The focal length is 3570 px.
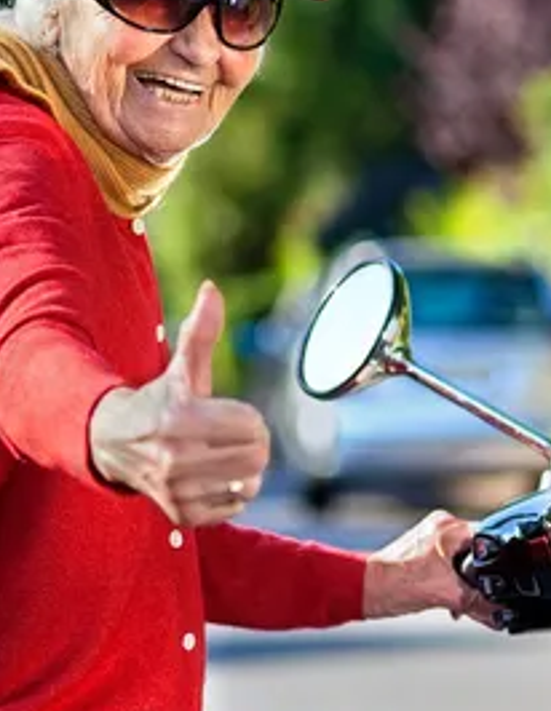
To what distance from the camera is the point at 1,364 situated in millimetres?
2693

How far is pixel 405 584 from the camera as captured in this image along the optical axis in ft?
11.6

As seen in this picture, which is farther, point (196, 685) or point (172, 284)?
point (172, 284)

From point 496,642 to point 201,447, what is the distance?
11681 mm

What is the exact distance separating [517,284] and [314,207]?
34.1m

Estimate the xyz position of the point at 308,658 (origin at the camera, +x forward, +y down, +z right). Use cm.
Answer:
(1330, 113, 12)

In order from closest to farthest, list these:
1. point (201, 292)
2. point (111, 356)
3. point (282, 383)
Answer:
point (201, 292), point (111, 356), point (282, 383)

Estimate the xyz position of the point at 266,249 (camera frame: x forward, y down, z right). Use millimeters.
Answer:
(53792, -1591, -141)

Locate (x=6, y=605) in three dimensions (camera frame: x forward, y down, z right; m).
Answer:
(2.92, 0.20, -0.22)

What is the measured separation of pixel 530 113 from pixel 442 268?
26.2 ft

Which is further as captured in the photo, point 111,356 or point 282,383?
point 282,383

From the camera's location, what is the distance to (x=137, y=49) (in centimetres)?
312

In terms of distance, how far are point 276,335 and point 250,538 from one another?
94.3 ft

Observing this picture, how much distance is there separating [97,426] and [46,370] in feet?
0.32

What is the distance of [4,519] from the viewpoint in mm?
2933

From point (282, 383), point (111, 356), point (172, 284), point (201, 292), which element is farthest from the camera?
point (172, 284)

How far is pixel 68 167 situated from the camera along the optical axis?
2961mm

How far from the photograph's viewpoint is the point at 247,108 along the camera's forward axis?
180 feet

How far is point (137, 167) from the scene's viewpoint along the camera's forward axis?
10.4 ft

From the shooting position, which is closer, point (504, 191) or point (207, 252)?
point (504, 191)

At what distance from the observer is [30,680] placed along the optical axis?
2932mm

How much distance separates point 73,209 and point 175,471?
1.62 feet
